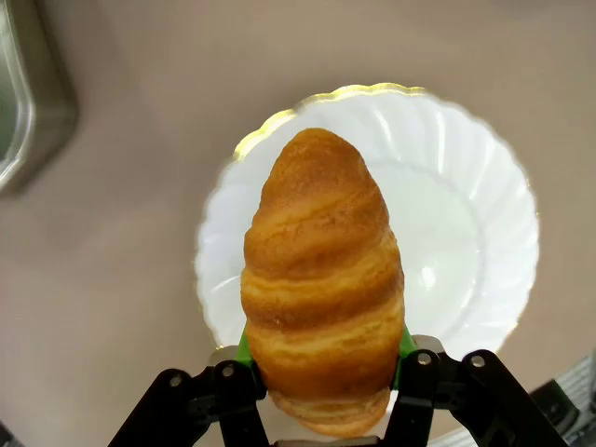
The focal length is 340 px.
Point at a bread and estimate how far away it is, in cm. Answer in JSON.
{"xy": [323, 277], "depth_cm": 9.9}
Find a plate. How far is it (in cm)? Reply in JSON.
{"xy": [452, 181], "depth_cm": 18.1}
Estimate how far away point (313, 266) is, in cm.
9.9
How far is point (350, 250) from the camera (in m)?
0.099
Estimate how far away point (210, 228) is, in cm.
19.0
